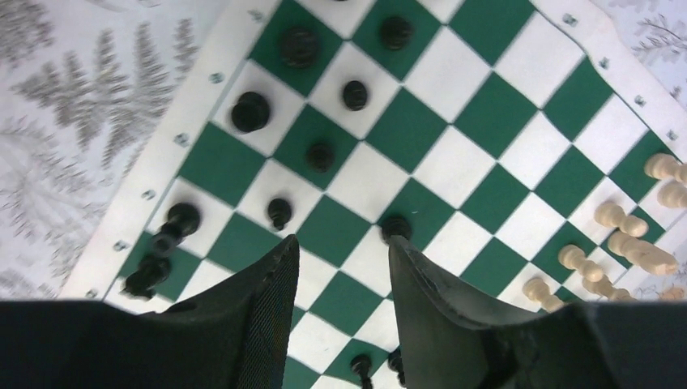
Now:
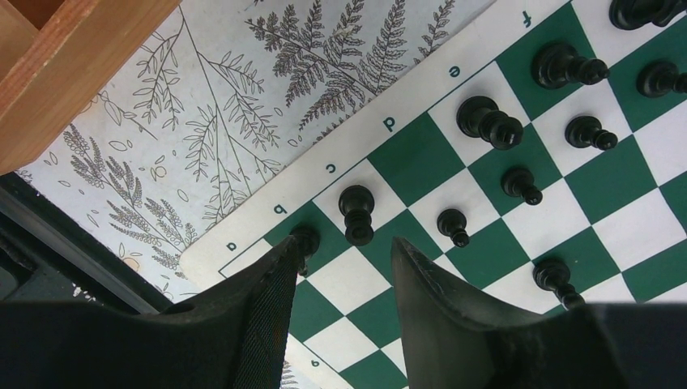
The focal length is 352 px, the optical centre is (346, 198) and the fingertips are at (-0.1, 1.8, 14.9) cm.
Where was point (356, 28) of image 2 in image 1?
[114, 67]
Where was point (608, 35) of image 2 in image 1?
[334, 10]
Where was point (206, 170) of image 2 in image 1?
[35, 231]
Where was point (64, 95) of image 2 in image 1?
out of view
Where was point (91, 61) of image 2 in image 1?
out of view
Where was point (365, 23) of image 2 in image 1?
[122, 59]
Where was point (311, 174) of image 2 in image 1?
[134, 206]
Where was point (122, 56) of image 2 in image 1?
out of view
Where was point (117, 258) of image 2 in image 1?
out of view
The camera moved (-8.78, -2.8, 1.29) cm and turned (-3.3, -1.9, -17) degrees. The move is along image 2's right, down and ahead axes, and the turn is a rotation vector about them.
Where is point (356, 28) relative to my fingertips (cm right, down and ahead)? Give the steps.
Same point in image 1: (114, 67)
Lens distortion: small
Without the rotation = (114, 67) rotated by (3.3, 1.9, 17) degrees = (175, -15)
Shift in x = 175 - 356 = -181 px
Pixels from centre = 175 - 346 = -171 px
Depth = (focal length × move right - pixels from centre × move ahead) / shift = (352 × (-8.78) - (-171) × 1.29) / (-181) = (-3090.56 - (-220.59)) / (-181) = -2869.97 / (-181) = 15.9 cm
Right of the camera = (x - centre x) × depth / focal length = (356 - 346) × 15.9 / 352 = 0.5 cm
Down from the camera = (y - centre y) × depth / focal length = (28 - 198) × 15.9 / 352 = -7.7 cm
Offset = (right, down, depth) - fingertips = (0.5, -7.7, 15.9) - (-0.1, 1.8, 14.9) = (0.6, -9.5, 1.0) cm
Between the fingers? no
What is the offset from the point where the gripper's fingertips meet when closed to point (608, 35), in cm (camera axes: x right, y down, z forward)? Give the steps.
Same point in image 1: (334, 10)
Lens distortion: small
Without the rotation = (334, 10) rotated by (3.3, 1.9, 17) degrees = (406, -10)
Shift in x = 406 - 608 = -202 px
Pixels from centre = 406 - 346 = 60 px
Depth = (focal length × move right - pixels from centre × move ahead) / shift = (352 × (-8.78) - 60 × 1.29) / (-202) = (-3090.56 - 77.4) / (-202) = -3167.96 / (-202) = 15.7 cm
Right of the camera ≈ 11.8 cm
Down from the camera ≈ -7.4 cm
Offset = (right, down, depth) - fingertips = (11.8, -7.4, 15.7) - (-0.1, 1.8, 14.9) = (11.9, -9.2, 0.8) cm
Between the fingers? no
